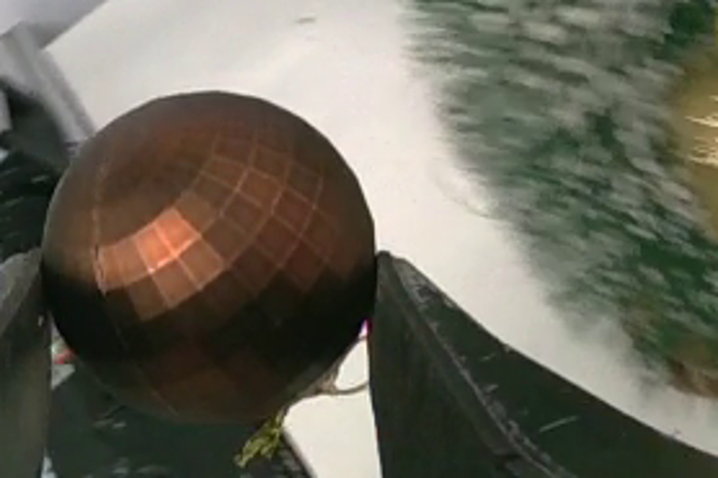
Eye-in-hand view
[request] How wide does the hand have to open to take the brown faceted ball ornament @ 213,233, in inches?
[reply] 1.8 in
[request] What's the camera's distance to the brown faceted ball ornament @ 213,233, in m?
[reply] 0.128 m
